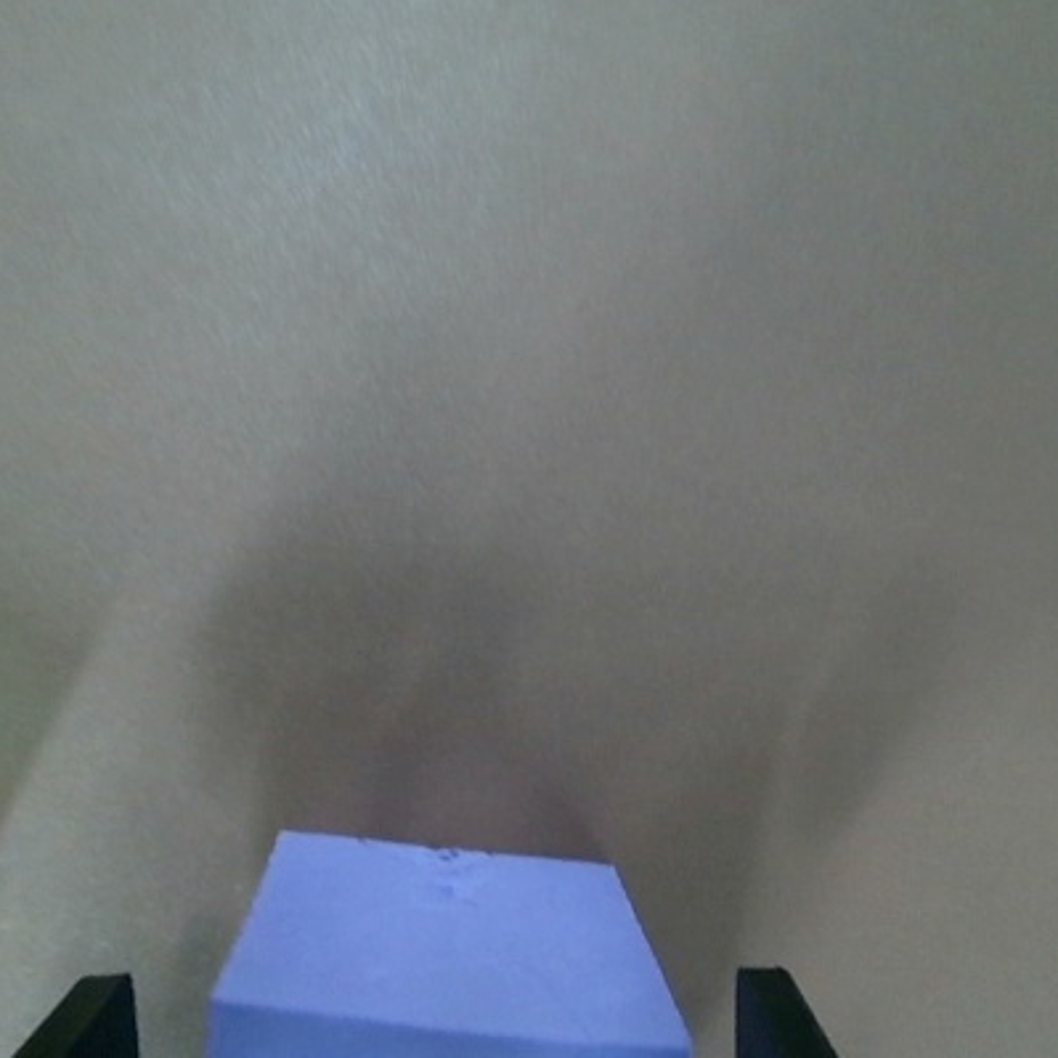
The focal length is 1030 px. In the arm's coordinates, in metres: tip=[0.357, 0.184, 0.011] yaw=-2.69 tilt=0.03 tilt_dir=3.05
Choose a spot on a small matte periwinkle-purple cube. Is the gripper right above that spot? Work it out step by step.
Small matte periwinkle-purple cube: at (449, 1056)
Going straight down, the gripper lands at: (437, 990)
Offset right in the picture ~ 0.003 m
Offset up in the picture ~ 0.012 m, after correcting for the viewing angle (in raw pixels, the point is below the landing spot)
Picture right, in the arm's axes = (cos(yaw), sin(yaw)) = (cos(-2.69), sin(-2.69)) = (-0.900, -0.436)
Picture up, in the arm's axes = (-sin(yaw), cos(yaw)) = (0.436, -0.900)
Move = offset right * picture right + offset up * picture up = 0.003 * (-0.900, -0.436) + 0.012 * (0.436, -0.900) = (0.003, -0.012) m
New position = tip + move = (0.357, 0.184) + (0.003, -0.012) = (0.360, 0.172) m
Length of the move = sqrt(0.003**2 + (-0.012)**2) = 0.012 m
Lined up (within 0.02 m)? 0.012 < 0.02, so yes
